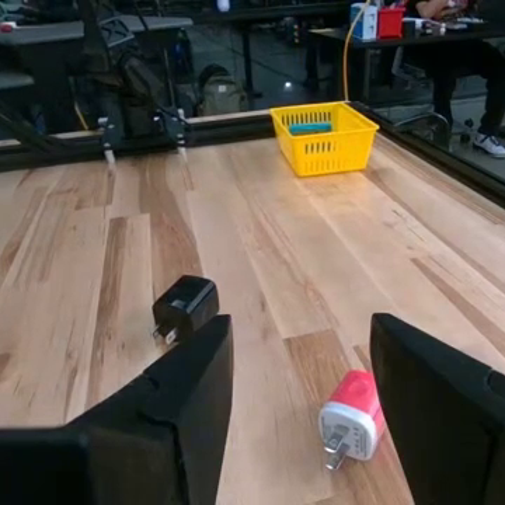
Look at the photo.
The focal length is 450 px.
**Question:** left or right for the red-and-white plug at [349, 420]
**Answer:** Going by the photo, right.

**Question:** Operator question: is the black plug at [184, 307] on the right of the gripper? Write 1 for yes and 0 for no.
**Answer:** 0

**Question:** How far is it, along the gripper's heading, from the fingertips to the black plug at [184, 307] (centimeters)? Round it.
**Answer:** About 18 centimeters.

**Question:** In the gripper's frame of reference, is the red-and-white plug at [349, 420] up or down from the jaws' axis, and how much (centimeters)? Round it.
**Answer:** Move 10 centimeters down.

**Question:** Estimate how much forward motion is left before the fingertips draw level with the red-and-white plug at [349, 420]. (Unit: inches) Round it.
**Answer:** About 3 inches.

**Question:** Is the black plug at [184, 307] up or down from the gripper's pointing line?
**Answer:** It's down.

